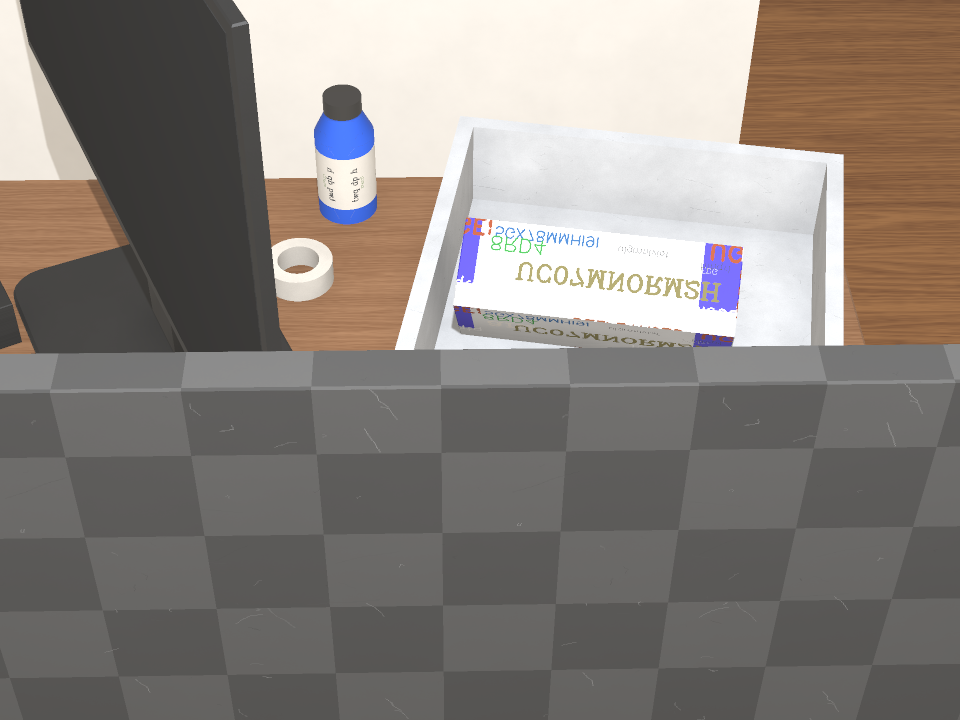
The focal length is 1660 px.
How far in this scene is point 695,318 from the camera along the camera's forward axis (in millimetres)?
1159

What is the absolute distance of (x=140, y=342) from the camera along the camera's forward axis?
1.220 meters

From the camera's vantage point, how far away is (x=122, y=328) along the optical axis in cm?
123.0

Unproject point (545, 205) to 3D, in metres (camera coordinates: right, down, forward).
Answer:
(0.053, -0.125, 1.348)

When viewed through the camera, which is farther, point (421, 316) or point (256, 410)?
point (421, 316)

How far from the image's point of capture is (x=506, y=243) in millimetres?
1185

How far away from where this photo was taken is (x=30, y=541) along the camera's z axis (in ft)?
2.100

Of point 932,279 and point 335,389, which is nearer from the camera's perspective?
point 335,389

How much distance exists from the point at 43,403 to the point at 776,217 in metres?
0.839

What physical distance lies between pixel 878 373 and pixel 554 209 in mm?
766

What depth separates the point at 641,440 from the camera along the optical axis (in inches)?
23.97

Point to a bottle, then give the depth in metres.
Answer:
(345,157), 1.288 metres

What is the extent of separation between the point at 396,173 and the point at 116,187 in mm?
692

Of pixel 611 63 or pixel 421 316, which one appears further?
pixel 611 63

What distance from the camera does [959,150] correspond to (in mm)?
2672

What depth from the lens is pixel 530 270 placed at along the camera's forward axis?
46.37 inches

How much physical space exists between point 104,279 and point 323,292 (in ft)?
0.548

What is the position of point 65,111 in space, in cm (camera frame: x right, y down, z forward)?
(-32.0, -19.2, 128.5)
